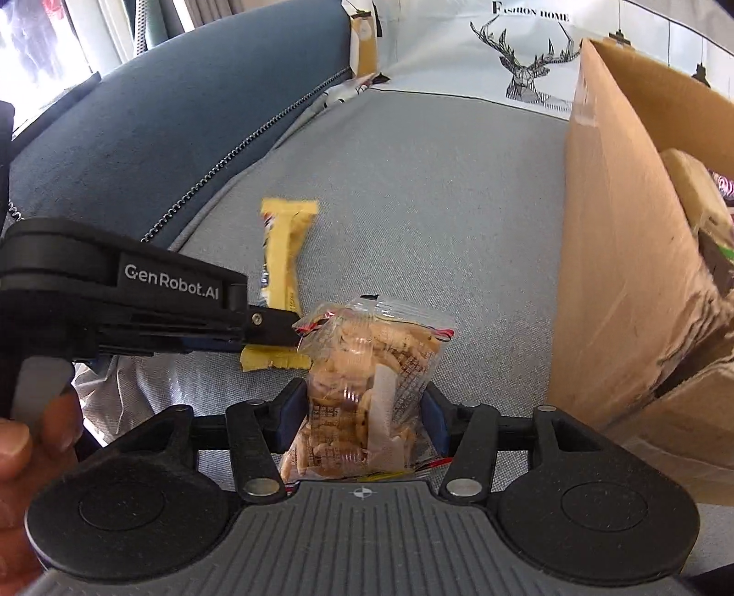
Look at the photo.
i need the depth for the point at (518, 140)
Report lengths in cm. 30.7cm
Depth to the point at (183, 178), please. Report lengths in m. 0.251m
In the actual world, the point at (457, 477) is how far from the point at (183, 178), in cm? 29.6cm
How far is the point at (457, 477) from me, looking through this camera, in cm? 6.1cm
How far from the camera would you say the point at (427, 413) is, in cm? 11.1cm
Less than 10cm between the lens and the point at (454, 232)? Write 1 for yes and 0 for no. 0
